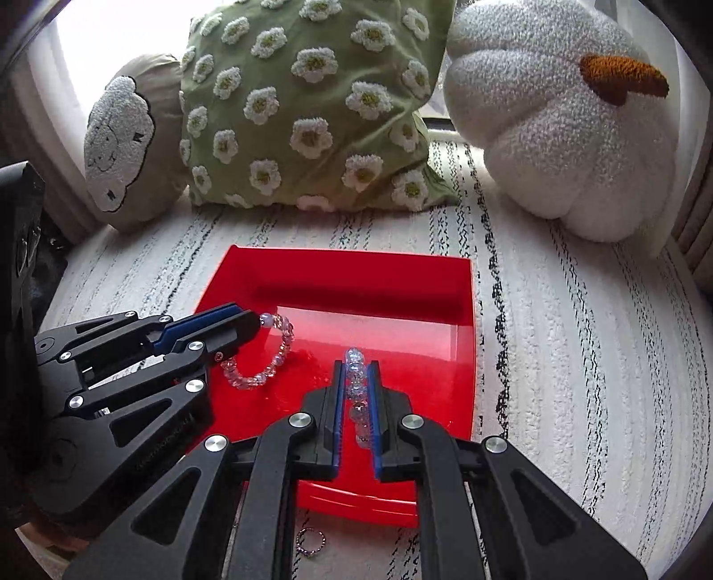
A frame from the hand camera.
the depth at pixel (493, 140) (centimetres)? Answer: Roughly 23.0 cm.
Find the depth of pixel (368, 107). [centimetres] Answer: Roughly 22.3 cm.
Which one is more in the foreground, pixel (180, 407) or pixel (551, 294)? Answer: Pixel (180, 407).
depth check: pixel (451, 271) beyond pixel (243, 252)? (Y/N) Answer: N.
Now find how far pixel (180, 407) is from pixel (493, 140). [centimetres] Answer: Roughly 33.0 cm.
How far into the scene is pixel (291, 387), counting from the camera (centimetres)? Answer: Roughly 20.4 cm.
